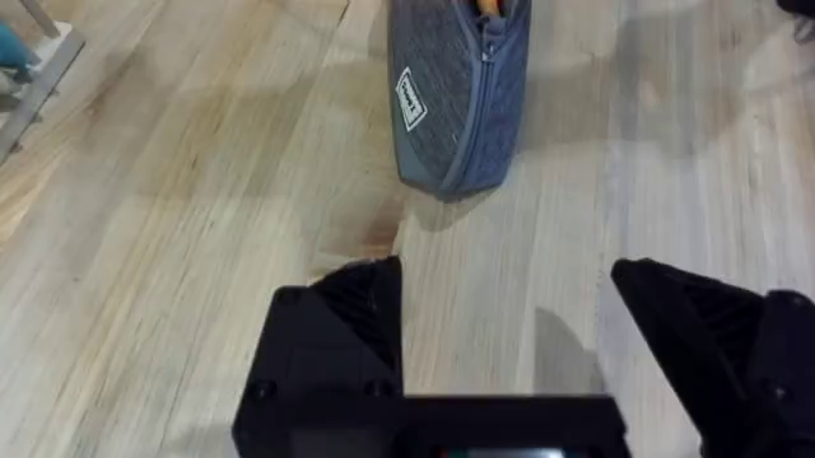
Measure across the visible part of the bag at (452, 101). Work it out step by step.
True span ≈ 8.9 cm
Edge pixels: (390, 101), (524, 101)
Span in the image = 524 - 390 = 134 px
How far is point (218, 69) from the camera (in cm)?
35.0
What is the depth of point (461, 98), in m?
0.26
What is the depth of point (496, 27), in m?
0.26
